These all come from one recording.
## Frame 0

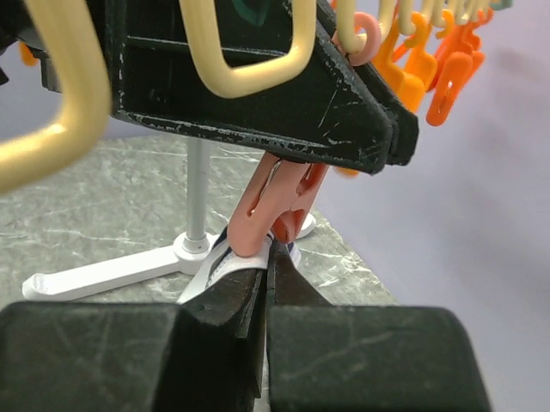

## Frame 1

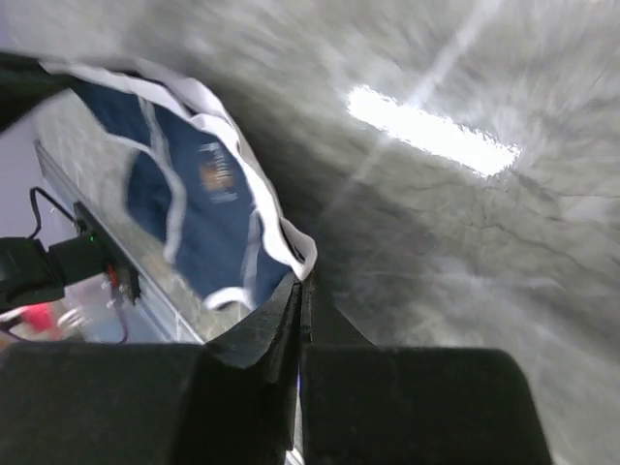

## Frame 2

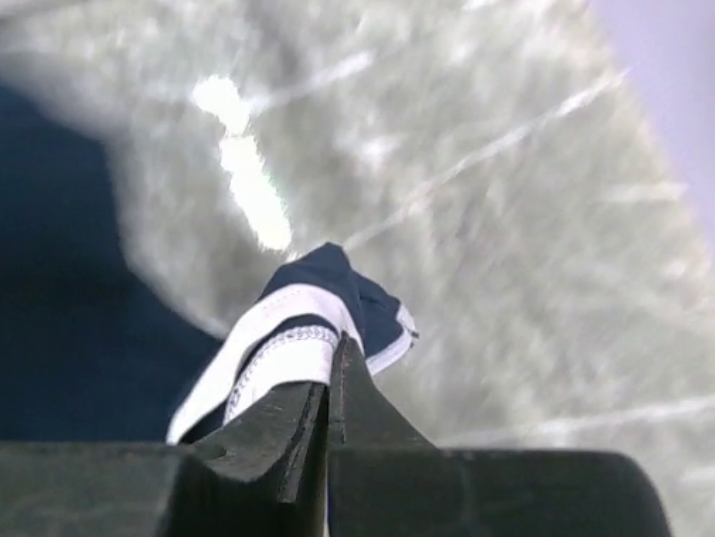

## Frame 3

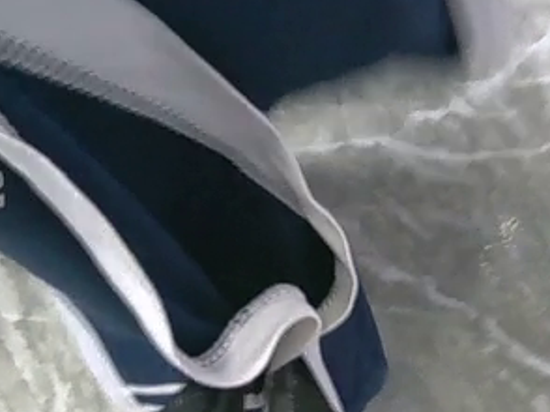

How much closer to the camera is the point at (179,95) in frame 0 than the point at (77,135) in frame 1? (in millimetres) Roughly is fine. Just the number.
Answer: 380
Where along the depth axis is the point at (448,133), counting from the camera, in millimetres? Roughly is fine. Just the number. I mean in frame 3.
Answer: 261
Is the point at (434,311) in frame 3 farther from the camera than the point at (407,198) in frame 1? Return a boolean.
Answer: True
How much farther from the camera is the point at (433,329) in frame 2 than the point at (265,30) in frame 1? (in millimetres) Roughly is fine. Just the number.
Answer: 163
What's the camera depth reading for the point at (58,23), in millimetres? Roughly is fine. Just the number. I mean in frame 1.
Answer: 398
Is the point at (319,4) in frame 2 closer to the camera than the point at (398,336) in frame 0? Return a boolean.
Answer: False
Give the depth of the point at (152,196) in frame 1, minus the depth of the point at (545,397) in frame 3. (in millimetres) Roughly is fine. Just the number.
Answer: 79
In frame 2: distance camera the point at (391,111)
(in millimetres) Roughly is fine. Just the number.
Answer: 380
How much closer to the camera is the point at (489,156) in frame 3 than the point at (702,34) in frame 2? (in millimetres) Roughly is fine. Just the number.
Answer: 85
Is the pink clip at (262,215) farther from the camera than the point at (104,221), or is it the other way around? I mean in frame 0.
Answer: point at (104,221)
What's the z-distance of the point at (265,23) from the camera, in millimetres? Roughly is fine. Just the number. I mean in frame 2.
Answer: 384
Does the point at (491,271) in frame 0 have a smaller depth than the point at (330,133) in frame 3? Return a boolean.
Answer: False
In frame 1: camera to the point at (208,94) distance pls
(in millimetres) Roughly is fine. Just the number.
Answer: 208
